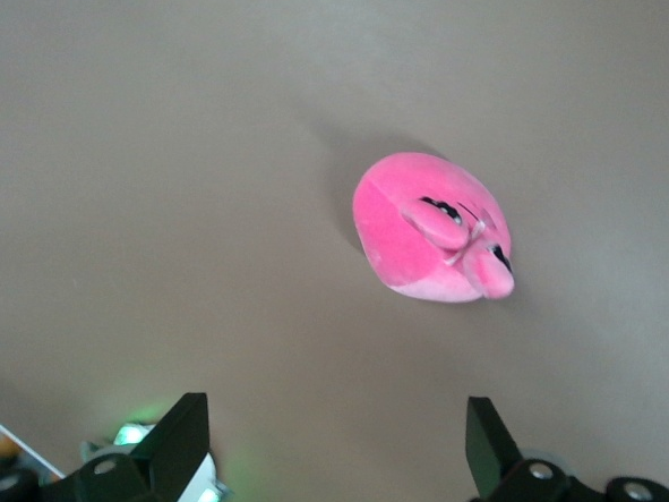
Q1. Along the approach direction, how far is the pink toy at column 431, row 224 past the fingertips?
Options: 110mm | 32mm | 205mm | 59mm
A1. 205mm

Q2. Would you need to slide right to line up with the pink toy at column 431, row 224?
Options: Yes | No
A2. Yes

